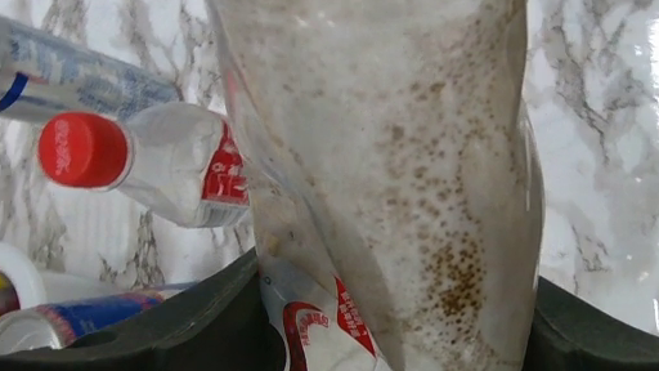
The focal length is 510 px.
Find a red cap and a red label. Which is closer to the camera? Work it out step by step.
Red cap: at (84, 148), depth ≈ 19.0 cm
Red label: at (224, 187), depth ≈ 25.3 cm
Compare the depths: 19.0 < 25.3
Closer to the camera: red cap
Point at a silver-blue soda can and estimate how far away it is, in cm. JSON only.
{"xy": [44, 75], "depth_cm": 26.3}
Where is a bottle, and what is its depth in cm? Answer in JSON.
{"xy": [173, 156], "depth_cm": 22.7}
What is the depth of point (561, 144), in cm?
29.7
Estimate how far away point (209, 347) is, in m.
0.083
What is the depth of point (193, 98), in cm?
36.8
